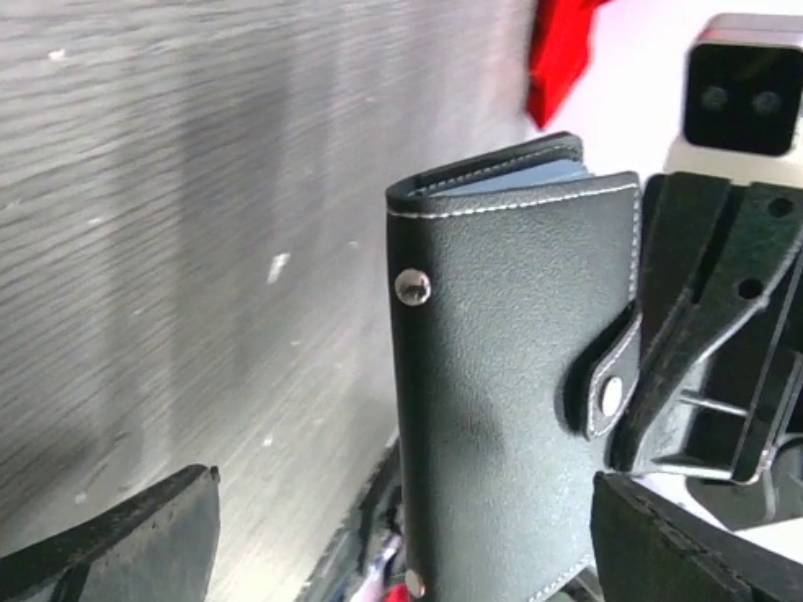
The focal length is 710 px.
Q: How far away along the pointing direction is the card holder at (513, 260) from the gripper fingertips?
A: 3.2 centimeters
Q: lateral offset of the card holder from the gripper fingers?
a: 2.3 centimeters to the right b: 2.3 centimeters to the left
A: a: 2.3 centimeters to the right
